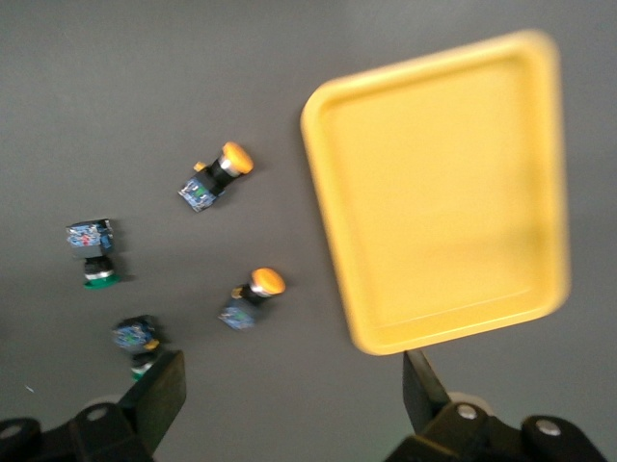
**Taking the camera as the origin, where is the yellow buttons? Express it as x, y, z in inches along x right, y down, z forward.**
(-3.1, -3.1, 15.7)

